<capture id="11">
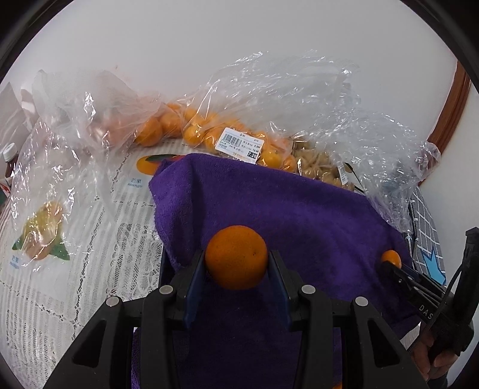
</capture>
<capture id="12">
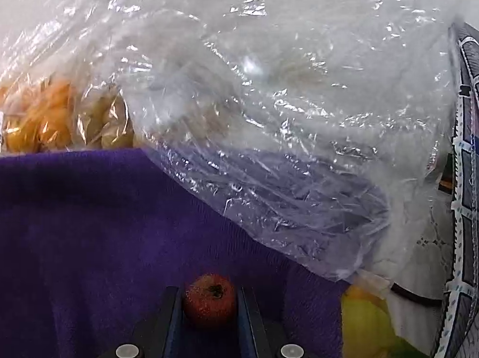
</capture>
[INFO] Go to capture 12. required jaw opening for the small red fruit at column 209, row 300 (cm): 2
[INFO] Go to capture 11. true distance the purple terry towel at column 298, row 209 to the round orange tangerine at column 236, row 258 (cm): 13
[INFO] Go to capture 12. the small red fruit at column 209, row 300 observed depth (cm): 11
